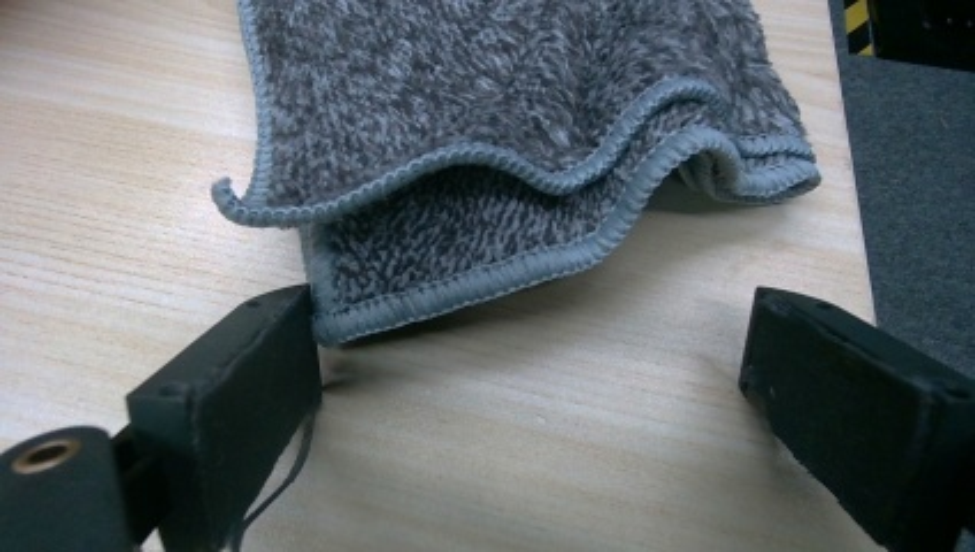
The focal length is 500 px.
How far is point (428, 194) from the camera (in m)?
0.084
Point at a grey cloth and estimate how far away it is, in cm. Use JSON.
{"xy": [507, 150], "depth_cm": 7.8}
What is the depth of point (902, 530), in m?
0.061
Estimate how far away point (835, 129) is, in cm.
13.4
